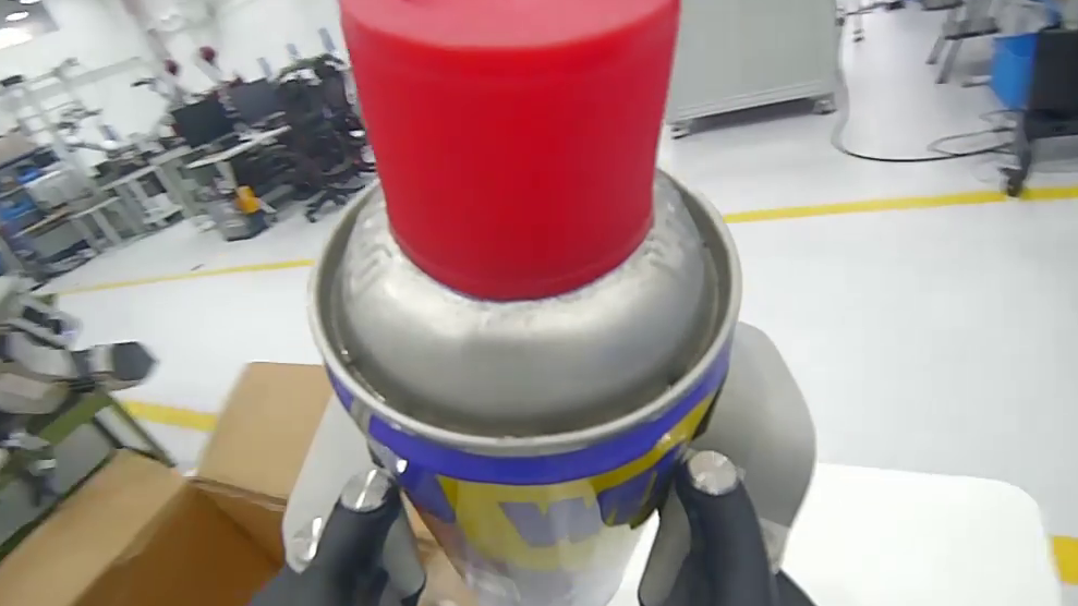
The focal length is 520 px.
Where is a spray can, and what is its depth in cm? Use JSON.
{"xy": [524, 314], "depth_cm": 6.6}
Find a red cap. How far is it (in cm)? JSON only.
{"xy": [509, 46], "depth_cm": 4.4}
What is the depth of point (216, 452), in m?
0.47
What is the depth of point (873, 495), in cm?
43.1
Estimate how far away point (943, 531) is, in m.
0.39
